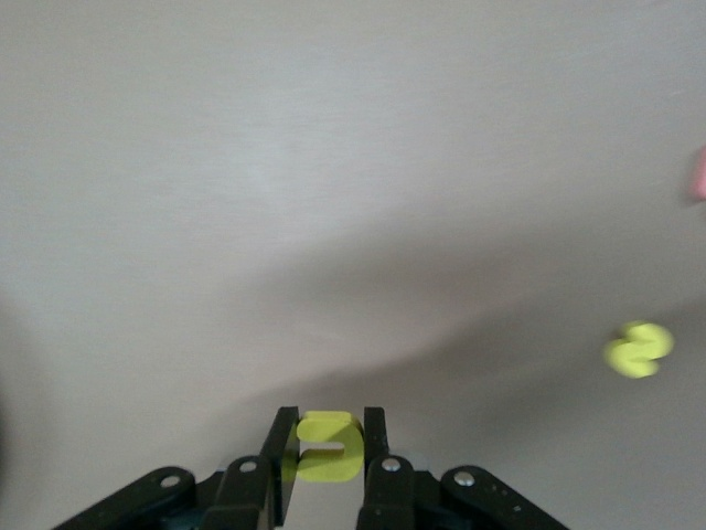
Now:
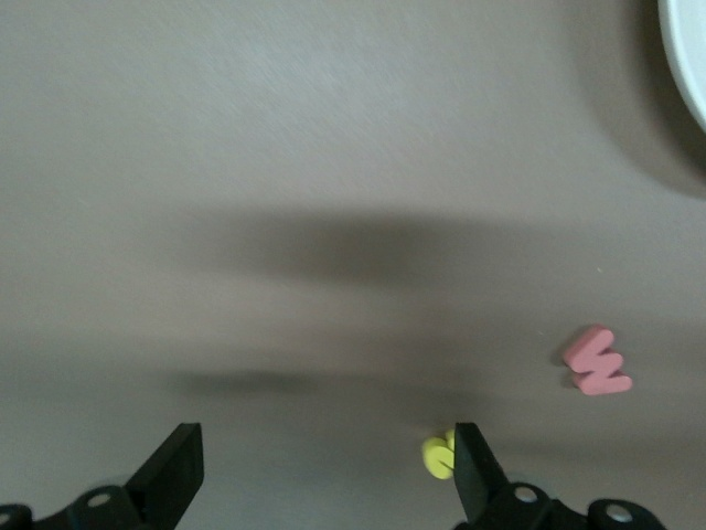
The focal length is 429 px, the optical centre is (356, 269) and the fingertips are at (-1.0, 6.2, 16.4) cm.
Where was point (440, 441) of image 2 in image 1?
[617, 341]
